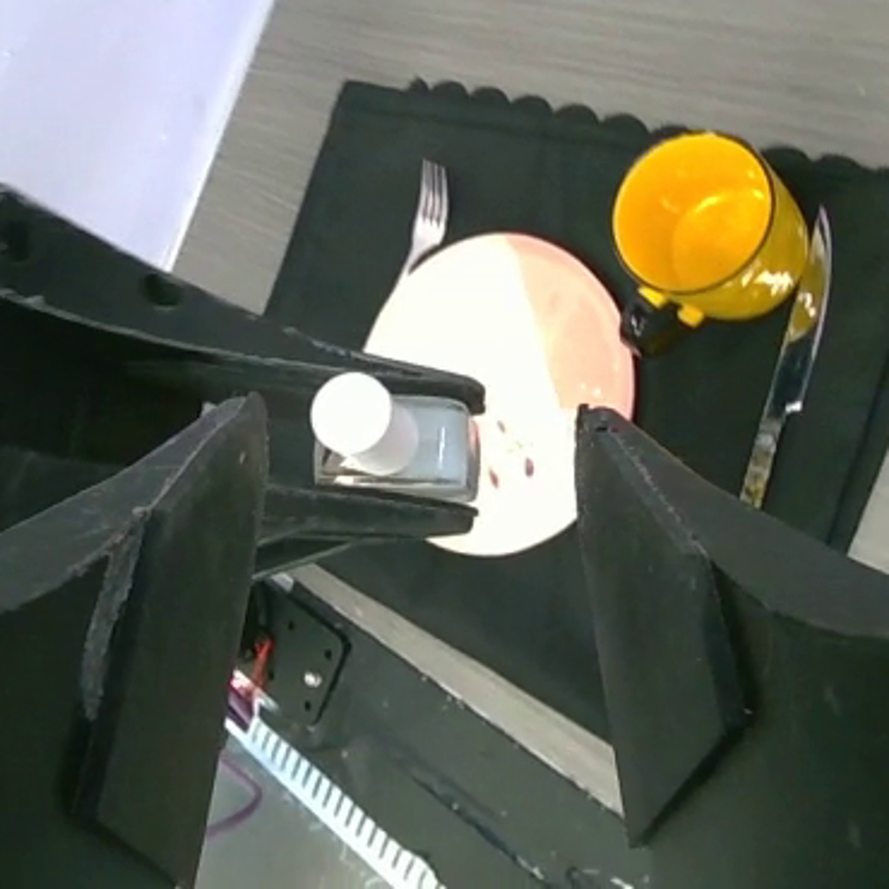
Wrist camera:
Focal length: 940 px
### A crop window is centered on the white cap at x=361, y=421. To re-center it on the yellow cup at x=707, y=222, which way should it slide, right or left?
right

### If an ultrasonic sensor beside the lens pinged both, which echo would return first: the fork at x=431, y=222 or the white cap at x=361, y=421?
the white cap

### In a selfie-style mirrored version of this photo, is the yellow cup at x=707, y=222 on the right side?
no

### Moving the fork at x=431, y=222 and the white cap at x=361, y=421 only sideways so that one eclipses the other as seen from the camera, which gets eclipsed, the white cap at x=361, y=421 or the fork at x=431, y=222?
the fork

### Which has less clearance from the photo's bottom edge, the white cap at x=361, y=421 or the yellow cup at x=707, y=222?
the white cap

